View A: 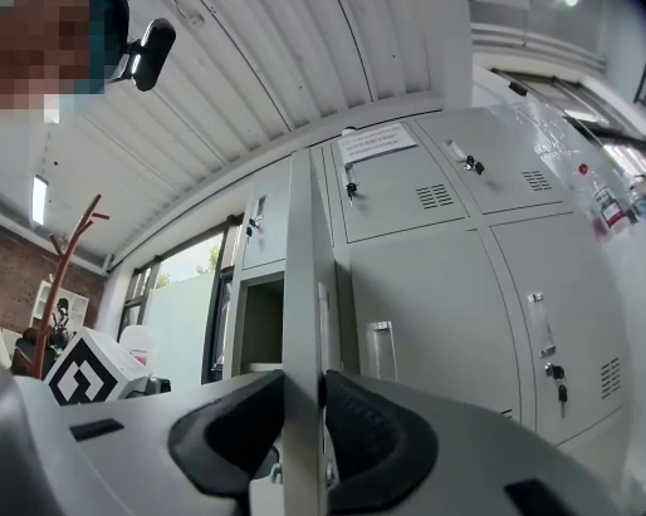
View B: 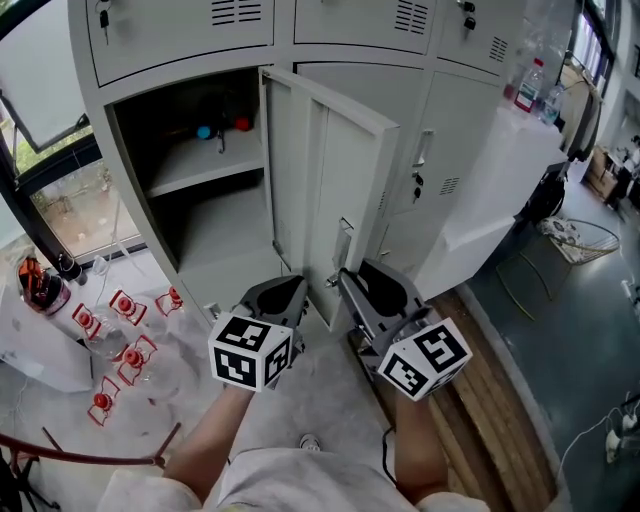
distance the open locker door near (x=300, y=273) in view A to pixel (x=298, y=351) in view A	0.047 m
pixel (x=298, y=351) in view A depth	0.098 m
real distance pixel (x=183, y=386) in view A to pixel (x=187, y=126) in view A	2.344 m
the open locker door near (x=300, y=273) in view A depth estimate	0.117 m
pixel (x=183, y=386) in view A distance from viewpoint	1.232 m
